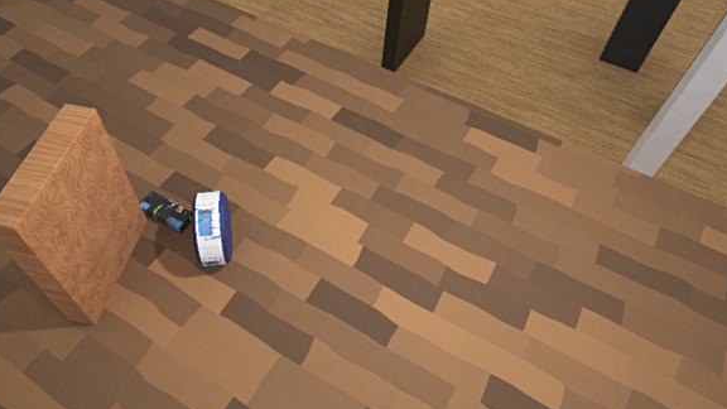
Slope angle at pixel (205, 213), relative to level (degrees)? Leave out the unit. 9
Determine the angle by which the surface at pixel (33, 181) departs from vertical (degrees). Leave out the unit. 90
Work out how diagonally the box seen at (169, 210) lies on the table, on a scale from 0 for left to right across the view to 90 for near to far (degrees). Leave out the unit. 28
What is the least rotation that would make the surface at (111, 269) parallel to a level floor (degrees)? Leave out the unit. 90
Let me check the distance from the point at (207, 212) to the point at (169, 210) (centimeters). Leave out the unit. 10.6
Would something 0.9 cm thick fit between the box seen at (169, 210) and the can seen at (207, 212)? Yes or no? Yes
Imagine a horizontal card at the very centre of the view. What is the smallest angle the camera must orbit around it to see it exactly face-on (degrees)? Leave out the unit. 34
